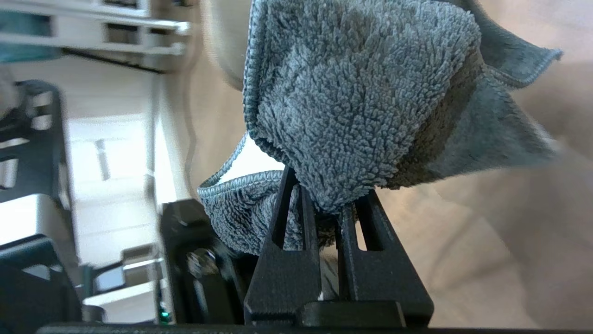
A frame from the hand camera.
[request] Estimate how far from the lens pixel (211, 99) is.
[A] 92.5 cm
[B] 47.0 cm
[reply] [A]
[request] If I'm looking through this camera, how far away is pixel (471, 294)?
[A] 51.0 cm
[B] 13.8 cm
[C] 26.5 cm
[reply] [C]
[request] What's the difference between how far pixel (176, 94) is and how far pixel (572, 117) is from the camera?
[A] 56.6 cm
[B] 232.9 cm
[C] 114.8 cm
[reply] [C]
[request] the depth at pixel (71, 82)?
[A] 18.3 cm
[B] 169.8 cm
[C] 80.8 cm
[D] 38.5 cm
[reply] [B]
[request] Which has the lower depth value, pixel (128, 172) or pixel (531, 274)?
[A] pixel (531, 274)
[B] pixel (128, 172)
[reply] [A]
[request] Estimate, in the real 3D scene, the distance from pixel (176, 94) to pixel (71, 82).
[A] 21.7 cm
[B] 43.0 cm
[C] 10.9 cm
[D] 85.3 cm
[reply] [D]
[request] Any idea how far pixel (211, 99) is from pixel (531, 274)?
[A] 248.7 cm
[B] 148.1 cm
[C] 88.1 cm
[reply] [C]
